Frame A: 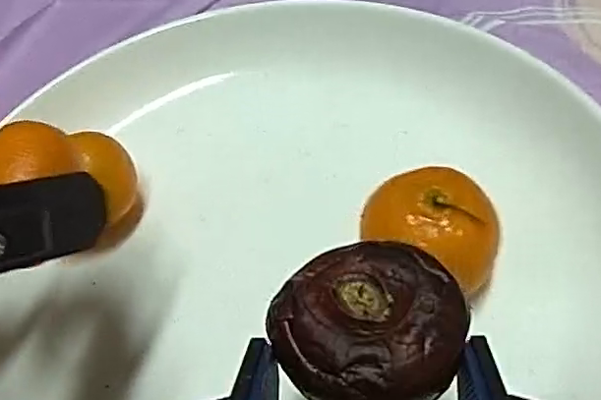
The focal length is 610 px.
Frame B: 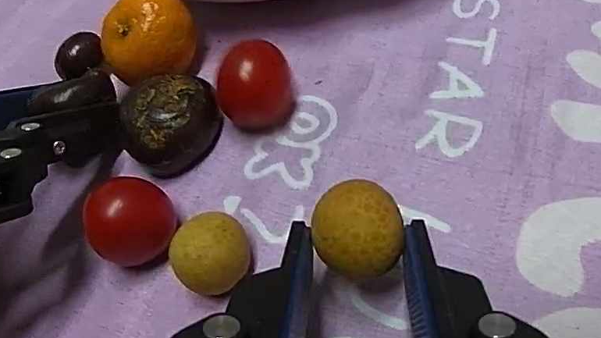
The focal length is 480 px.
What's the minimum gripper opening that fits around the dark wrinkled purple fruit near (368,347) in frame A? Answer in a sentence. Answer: To grasp the dark wrinkled purple fruit near (368,347) in frame A, the gripper must open about 4.0 centimetres.
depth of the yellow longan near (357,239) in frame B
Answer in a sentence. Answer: The yellow longan near (357,239) in frame B is at a depth of 10.8 centimetres.
